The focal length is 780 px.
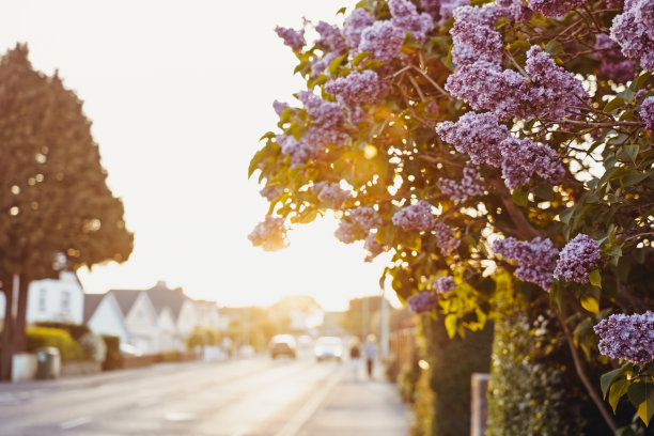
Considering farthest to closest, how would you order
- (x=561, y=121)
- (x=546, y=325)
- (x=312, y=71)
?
(x=546, y=325) > (x=312, y=71) > (x=561, y=121)

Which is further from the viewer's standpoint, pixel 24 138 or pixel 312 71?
pixel 24 138

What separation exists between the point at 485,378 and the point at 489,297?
367 centimetres

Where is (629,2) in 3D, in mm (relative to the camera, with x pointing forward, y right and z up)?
(3227, 1252, 890)

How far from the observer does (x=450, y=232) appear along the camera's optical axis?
183 inches

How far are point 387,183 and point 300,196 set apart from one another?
1.78 feet

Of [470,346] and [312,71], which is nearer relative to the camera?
[312,71]

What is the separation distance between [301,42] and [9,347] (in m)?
28.5

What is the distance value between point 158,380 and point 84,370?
6706mm

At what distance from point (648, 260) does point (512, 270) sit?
0.93m

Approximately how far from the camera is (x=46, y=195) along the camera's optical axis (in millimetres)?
32250

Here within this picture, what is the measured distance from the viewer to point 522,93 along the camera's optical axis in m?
3.27

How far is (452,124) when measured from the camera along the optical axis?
139 inches

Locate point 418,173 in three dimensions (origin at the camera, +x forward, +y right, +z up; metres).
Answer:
(4.67, 0.55, 0.27)

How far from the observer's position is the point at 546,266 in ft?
13.9

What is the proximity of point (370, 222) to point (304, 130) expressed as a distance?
74 centimetres

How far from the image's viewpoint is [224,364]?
53312 mm

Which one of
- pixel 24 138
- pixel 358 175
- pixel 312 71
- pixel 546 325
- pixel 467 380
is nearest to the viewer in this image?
pixel 358 175

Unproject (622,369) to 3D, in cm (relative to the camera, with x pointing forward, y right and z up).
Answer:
(327, 124, -63)

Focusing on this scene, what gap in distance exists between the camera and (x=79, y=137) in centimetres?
3428

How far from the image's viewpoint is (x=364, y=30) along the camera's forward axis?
4504 millimetres

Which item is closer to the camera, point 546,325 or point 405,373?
point 546,325

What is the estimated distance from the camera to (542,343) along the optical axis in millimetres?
6488
